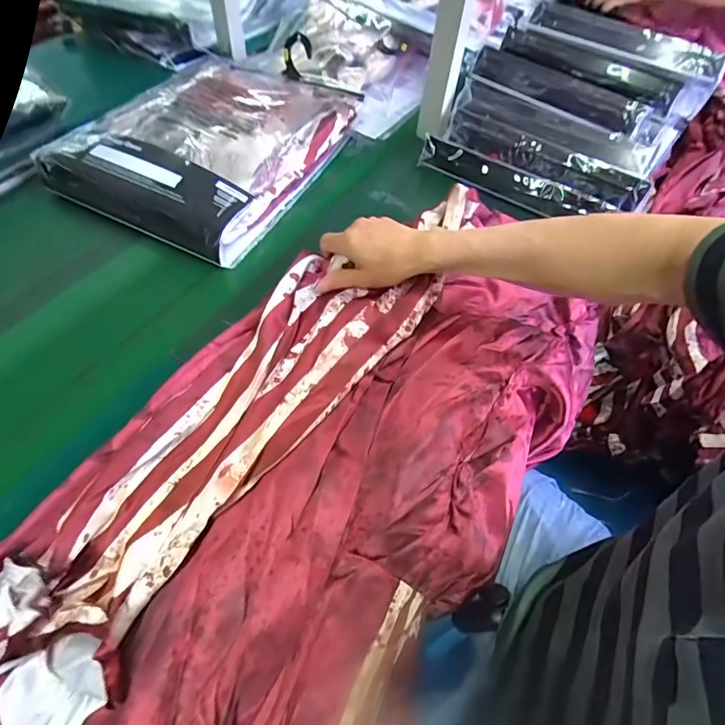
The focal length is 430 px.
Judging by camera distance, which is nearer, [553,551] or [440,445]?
[440,445]

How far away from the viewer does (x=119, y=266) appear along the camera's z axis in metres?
0.575

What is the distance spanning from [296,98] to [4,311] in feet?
1.716

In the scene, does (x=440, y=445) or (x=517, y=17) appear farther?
(x=517, y=17)

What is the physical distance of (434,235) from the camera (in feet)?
1.542

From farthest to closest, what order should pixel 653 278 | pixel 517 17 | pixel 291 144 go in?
pixel 517 17 > pixel 291 144 > pixel 653 278

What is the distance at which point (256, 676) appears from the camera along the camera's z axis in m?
0.303

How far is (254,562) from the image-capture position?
0.336 metres

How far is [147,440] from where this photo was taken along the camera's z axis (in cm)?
37.6

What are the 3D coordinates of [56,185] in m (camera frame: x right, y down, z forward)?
(-0.413, -0.239, 0.583)

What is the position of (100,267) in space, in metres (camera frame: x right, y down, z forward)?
(-0.348, -0.125, 0.572)

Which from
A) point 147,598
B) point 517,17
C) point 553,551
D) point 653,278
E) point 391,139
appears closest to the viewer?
point 147,598

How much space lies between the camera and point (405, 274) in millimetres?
487

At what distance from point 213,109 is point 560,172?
509mm

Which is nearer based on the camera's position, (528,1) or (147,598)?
(147,598)

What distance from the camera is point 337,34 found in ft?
2.655

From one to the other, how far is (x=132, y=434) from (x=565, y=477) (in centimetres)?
117.5

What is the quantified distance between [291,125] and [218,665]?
692mm

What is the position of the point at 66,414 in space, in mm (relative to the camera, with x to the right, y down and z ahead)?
(-376, 66, 548)

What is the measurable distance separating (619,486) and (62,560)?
1267 mm

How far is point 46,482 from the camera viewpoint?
0.516 meters

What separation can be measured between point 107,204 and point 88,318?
15.4 centimetres

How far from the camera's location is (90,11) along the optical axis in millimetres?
821
